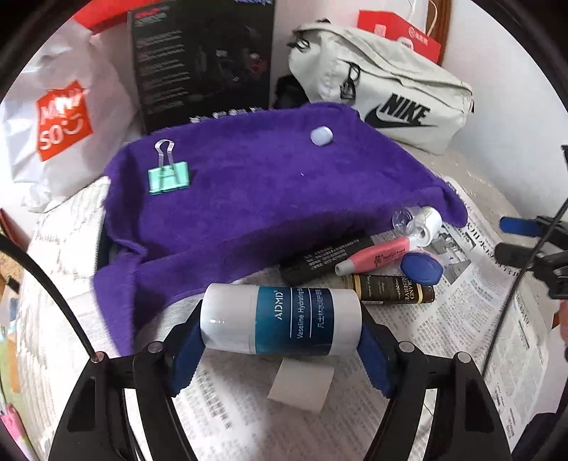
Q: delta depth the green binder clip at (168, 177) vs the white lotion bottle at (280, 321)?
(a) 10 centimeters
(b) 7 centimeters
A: a
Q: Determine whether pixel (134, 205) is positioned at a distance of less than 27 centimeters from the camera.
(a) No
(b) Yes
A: b
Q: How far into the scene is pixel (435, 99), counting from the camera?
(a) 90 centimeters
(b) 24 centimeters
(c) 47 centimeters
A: b
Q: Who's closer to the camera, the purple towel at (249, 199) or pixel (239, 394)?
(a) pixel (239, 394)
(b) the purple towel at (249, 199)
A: a
